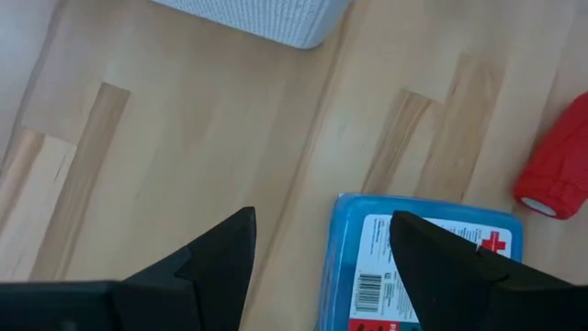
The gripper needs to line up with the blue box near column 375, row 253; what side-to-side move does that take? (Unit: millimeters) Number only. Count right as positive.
+42
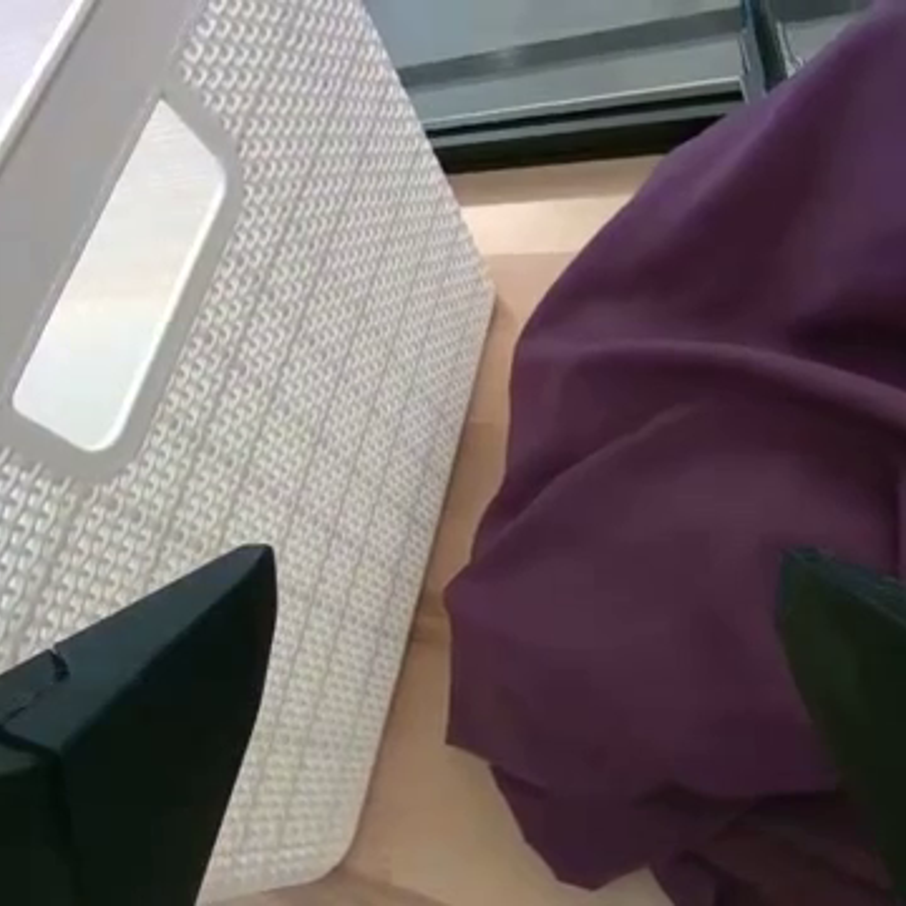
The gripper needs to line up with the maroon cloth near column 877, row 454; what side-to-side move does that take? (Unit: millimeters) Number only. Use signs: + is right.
+89
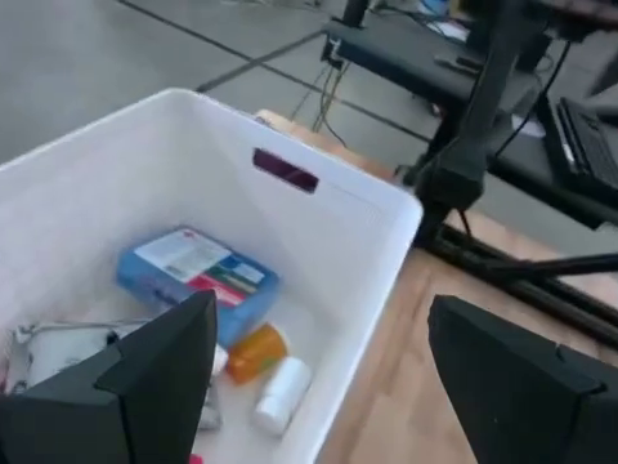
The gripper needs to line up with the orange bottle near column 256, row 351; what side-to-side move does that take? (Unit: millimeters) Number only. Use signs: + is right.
-42
